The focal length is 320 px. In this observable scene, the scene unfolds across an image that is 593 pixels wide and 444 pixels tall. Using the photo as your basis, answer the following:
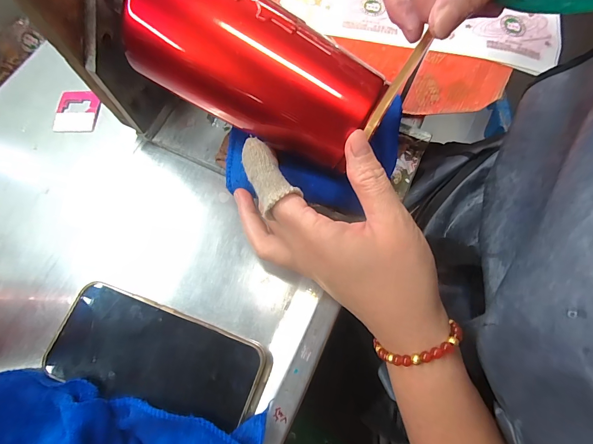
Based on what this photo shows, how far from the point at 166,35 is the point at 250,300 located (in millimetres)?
200

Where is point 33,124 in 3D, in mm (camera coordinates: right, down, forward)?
(-260, -96, 313)

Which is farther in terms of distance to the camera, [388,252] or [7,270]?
[7,270]

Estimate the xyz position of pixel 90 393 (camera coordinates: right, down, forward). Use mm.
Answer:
(-146, 122, 225)

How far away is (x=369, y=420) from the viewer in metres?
0.297

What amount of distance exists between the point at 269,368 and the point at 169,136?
225mm

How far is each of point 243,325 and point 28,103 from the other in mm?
313

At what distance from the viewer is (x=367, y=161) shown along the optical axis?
19.0cm

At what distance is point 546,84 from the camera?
26.4 centimetres

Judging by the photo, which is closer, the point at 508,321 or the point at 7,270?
the point at 508,321

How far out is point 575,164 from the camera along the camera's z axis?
0.608 ft

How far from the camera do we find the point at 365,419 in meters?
0.299

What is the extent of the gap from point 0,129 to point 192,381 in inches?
12.08

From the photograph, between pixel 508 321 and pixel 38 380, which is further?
pixel 38 380

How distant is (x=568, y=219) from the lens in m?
0.174

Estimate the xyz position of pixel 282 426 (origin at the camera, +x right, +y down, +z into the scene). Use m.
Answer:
(-0.011, 0.151, 0.234)

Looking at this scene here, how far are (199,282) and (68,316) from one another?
0.101m

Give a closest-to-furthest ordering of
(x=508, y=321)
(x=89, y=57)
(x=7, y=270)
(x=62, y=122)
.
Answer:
1. (x=508, y=321)
2. (x=89, y=57)
3. (x=7, y=270)
4. (x=62, y=122)

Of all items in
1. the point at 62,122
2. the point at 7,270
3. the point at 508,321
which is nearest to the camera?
the point at 508,321

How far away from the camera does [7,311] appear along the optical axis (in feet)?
0.864

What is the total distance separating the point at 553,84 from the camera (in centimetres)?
26.0

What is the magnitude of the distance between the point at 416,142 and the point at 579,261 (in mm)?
151

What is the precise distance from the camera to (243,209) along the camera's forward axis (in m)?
0.238
